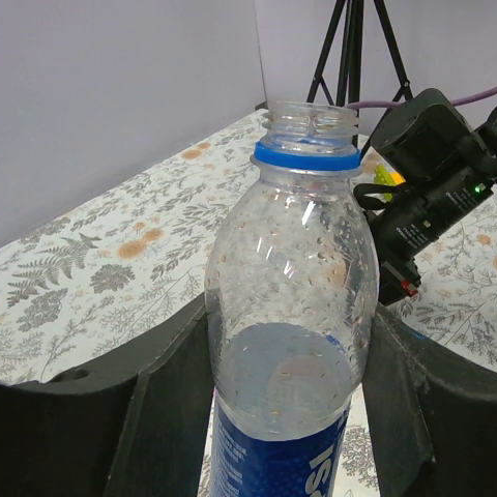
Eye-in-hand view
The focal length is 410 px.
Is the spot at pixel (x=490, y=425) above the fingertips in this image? No.
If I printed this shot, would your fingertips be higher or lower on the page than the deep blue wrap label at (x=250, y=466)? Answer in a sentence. The fingertips are higher in the shot.
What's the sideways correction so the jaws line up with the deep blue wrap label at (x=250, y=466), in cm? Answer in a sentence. The horizontal offset in the image from the tool tip to the deep blue wrap label at (x=250, y=466) is 1.2 cm to the left.
